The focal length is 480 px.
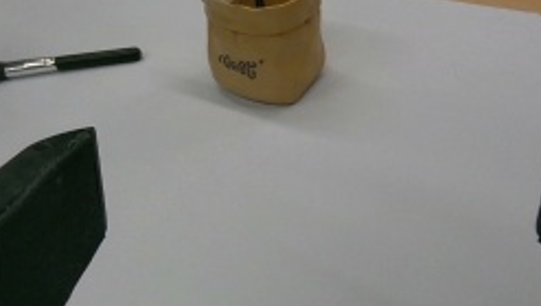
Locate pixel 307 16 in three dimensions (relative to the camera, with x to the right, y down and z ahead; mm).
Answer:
(24, -88, 298)

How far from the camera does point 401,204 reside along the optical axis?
258mm

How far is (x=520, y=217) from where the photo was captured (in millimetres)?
241

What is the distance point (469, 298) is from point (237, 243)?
0.11 m

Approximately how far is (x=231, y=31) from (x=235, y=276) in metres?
0.15

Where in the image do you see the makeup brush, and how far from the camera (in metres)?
(55, 64), 0.403 metres

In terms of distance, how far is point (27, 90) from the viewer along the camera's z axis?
0.39m

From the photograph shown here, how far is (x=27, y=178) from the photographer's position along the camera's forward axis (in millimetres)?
70

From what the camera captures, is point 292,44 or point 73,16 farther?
point 73,16

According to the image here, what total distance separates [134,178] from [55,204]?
231 mm

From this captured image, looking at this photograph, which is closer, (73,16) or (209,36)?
(209,36)

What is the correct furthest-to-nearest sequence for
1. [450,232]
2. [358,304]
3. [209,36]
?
1. [209,36]
2. [450,232]
3. [358,304]

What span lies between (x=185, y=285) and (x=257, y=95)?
0.463 ft

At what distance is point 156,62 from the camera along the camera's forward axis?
0.40 meters

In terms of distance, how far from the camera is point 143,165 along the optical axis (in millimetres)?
307

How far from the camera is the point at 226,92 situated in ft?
1.16

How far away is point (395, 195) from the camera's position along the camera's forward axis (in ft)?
0.86

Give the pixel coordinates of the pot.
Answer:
(266, 33)

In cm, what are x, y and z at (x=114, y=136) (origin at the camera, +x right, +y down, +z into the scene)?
(-10.8, -1.2, 33.3)
